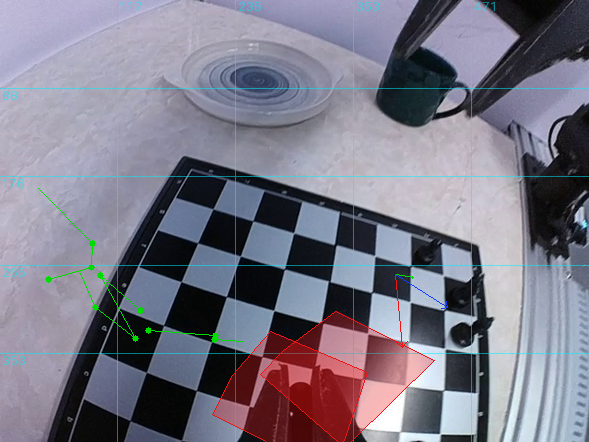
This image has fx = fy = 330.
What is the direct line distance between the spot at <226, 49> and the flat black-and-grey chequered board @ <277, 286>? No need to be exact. 34 cm.
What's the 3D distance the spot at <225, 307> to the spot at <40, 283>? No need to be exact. 15 cm.
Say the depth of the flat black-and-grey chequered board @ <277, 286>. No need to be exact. 21 cm.
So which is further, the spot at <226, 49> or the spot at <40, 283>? The spot at <226, 49>.
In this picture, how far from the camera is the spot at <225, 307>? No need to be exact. 20 cm.
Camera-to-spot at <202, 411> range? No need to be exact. 16 cm.
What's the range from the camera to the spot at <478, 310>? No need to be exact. 23 cm.
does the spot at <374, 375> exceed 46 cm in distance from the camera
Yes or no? No.
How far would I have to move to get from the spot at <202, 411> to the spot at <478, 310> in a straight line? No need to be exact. 22 cm.
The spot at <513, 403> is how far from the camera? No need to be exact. 20 cm.
